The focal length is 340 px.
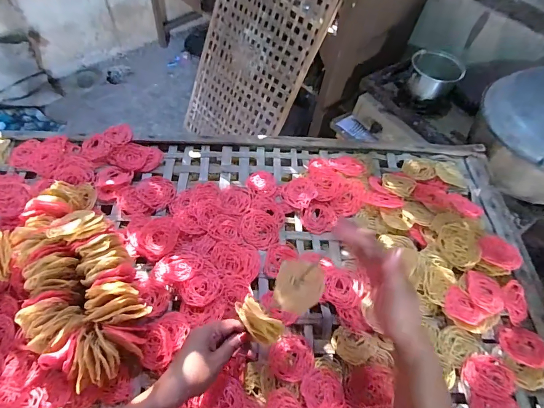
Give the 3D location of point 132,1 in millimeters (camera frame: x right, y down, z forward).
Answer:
(-842, -1197, 2033)

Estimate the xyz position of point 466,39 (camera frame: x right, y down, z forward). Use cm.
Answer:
(75.9, -64.4, 151.7)

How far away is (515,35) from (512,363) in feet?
4.60

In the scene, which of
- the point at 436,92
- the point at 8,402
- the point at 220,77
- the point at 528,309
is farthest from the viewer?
the point at 220,77

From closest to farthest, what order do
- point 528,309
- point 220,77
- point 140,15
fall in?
point 528,309 → point 220,77 → point 140,15

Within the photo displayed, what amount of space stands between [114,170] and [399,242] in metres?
0.55

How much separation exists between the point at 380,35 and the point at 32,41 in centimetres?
177.5

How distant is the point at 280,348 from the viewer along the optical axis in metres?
0.49

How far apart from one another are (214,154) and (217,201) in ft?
0.42

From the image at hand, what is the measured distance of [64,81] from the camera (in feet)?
6.71

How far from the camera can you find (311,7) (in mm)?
1327

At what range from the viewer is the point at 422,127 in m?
1.32

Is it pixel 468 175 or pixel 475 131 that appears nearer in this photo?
pixel 468 175

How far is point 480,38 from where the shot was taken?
59.14 inches

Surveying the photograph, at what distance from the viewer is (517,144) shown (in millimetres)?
1038

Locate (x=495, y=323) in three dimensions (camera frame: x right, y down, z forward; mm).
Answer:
(339, 187, 548)

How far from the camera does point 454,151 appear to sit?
30.31 inches

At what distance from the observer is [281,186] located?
66.0cm

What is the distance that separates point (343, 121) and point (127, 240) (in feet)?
3.70

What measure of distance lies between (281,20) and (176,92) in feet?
3.07

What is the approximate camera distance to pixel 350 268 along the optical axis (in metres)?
0.58

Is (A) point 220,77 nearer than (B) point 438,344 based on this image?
No

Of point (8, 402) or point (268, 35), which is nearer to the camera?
point (8, 402)
